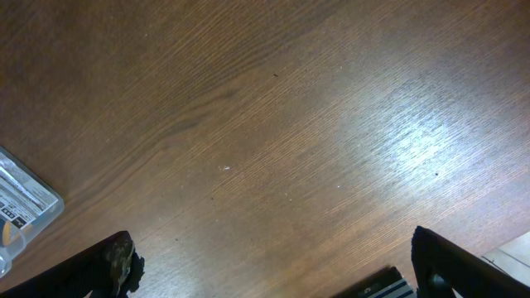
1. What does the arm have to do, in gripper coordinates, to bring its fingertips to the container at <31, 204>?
Left by 24.3 cm, down by 9.8 cm, forward by 15.6 cm.
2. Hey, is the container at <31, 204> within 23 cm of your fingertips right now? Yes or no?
No.
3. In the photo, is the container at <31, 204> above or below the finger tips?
Above.
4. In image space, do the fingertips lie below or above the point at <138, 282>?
Above.
